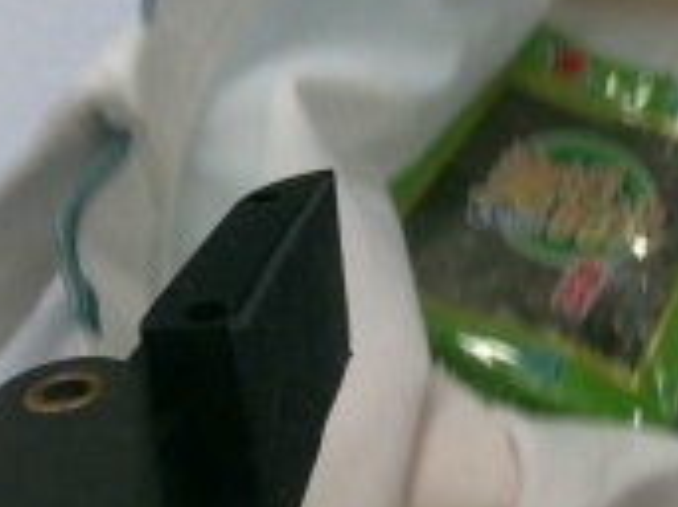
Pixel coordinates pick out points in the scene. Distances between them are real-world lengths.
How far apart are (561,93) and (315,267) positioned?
201mm

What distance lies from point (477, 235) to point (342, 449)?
99 mm

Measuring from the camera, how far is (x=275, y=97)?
206mm

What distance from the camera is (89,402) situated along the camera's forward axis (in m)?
0.077

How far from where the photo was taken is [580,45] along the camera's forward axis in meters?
0.287

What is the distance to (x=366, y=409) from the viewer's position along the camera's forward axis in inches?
6.95

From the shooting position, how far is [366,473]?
17.2cm

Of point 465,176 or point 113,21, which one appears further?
point 113,21

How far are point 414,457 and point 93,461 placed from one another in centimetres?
12.4

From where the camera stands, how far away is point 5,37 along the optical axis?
1.159 feet

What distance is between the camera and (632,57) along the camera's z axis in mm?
309

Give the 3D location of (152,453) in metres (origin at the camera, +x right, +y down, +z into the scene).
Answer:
(-0.014, 0.016, 0.071)

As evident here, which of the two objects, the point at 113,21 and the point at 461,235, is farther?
the point at 113,21

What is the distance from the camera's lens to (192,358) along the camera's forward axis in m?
0.079

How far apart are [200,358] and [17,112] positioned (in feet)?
0.904

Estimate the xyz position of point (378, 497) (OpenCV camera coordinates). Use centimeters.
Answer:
(0.8, 4.8, 17.1)

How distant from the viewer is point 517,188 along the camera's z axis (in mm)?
261

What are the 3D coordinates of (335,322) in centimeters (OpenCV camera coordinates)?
(0.0, 0.9, 10.9)

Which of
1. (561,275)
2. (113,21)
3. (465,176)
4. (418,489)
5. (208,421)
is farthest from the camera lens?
(113,21)

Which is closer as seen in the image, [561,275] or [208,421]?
[208,421]

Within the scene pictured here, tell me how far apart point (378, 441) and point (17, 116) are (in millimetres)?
212

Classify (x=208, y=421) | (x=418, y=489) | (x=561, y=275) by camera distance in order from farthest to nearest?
(x=561, y=275) > (x=418, y=489) > (x=208, y=421)
